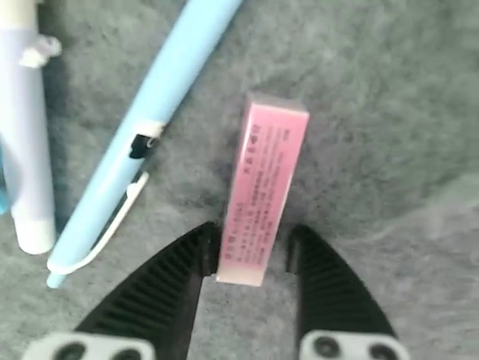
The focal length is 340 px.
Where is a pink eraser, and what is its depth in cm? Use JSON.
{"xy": [263, 198], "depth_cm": 10.2}
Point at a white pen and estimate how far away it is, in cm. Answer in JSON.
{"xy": [22, 135], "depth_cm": 9.5}
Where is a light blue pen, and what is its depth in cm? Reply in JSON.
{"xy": [150, 127], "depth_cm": 9.4}
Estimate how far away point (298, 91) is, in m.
0.097
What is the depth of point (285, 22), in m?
0.089
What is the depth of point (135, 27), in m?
0.091
